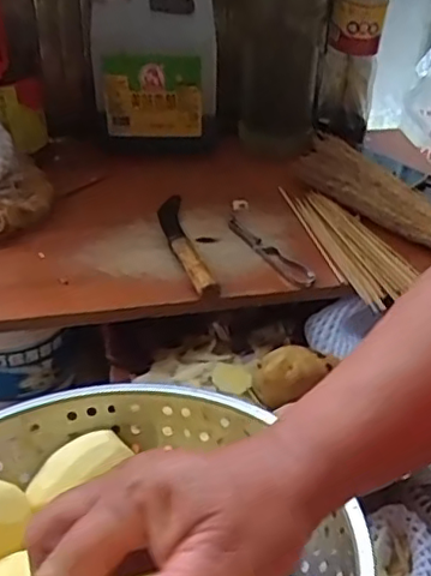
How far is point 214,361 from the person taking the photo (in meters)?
0.756

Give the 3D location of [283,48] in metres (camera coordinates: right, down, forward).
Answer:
(0.098, -0.336, 0.978)

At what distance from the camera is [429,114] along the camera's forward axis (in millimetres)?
1147

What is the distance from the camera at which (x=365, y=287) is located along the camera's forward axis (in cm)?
76.8

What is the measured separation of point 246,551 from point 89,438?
0.304m

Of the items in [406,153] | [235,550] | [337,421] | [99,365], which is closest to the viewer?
[235,550]

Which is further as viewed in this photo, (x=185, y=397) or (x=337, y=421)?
(x=185, y=397)

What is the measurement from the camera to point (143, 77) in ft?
3.023

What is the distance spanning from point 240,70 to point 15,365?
51.9 centimetres

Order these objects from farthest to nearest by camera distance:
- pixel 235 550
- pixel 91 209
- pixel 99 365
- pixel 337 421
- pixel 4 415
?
pixel 99 365 → pixel 91 209 → pixel 4 415 → pixel 337 421 → pixel 235 550

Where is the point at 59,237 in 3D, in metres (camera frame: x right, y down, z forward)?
(-0.179, -0.058, 0.823)

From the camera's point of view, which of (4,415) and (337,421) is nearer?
(337,421)

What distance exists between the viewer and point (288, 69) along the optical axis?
0.992 metres

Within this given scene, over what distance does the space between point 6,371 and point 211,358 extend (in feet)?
1.006

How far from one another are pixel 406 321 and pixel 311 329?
0.450m

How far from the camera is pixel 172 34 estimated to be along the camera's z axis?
930mm

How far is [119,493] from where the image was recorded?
27.7cm

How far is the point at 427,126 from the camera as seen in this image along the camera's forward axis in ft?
3.782

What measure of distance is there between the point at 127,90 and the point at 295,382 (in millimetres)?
468

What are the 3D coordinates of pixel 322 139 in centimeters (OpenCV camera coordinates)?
(14.9, -20.4, 94.7)

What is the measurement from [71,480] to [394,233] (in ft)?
1.647

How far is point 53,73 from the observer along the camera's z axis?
1.270 metres

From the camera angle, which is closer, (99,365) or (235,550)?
(235,550)
